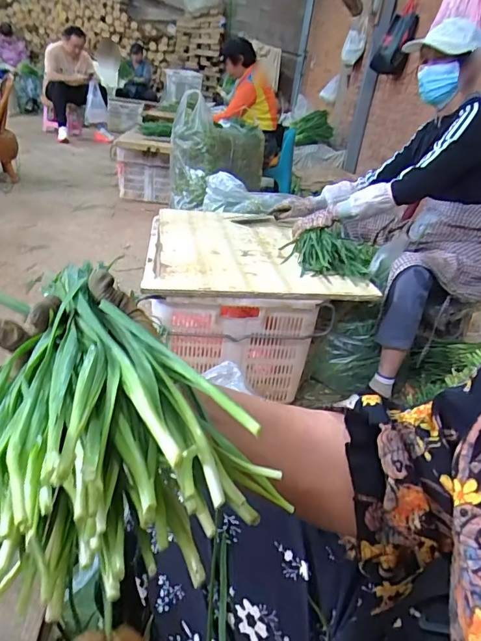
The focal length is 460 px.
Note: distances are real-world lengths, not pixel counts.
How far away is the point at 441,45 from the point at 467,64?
104mm

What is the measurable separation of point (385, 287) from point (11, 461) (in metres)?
1.19

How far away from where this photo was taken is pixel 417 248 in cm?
145.4

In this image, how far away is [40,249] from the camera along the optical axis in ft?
7.46

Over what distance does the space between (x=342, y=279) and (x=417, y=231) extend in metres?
0.42

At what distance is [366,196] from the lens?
131.2 cm

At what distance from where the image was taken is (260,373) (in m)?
1.26

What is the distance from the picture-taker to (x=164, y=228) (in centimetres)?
144.7

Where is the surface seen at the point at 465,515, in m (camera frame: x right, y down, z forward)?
(0.096, 0.083, 0.195)

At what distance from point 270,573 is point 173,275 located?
0.83 m

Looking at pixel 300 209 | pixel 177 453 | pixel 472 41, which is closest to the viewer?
pixel 177 453

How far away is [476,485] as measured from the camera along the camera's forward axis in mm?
200

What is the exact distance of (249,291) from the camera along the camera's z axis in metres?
1.09

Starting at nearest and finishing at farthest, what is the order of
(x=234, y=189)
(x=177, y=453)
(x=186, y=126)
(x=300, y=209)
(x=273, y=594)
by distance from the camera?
(x=177, y=453)
(x=273, y=594)
(x=300, y=209)
(x=234, y=189)
(x=186, y=126)

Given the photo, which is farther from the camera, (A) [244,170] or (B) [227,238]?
(A) [244,170]

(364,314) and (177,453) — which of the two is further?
(364,314)

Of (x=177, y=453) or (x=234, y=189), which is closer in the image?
(x=177, y=453)

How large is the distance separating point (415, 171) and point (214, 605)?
3.936 ft

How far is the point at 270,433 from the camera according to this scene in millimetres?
318

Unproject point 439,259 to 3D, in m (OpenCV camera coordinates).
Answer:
(0.558, -0.172, 1.279)

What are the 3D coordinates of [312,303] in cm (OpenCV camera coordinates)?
(17.8, -4.1, 113.4)

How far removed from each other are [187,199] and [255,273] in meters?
1.65

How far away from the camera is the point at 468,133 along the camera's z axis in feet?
4.11
